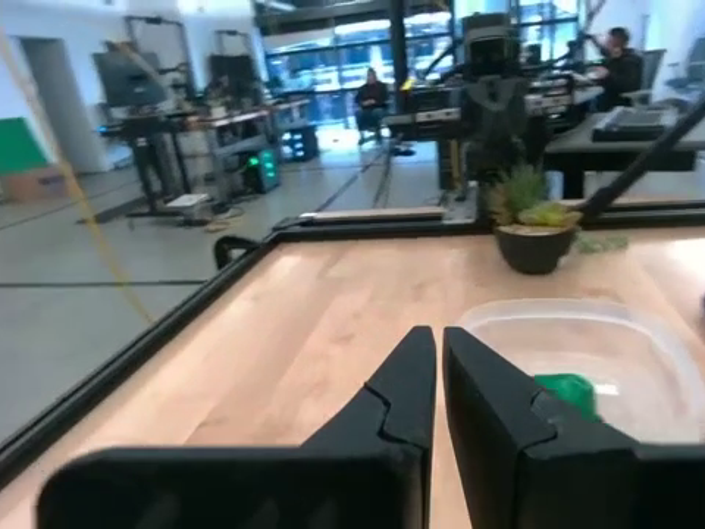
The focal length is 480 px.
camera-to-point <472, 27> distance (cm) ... 57
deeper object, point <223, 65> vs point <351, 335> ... point <223, 65>
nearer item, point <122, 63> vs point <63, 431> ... point <63, 431>
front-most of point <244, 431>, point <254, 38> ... point <244, 431>
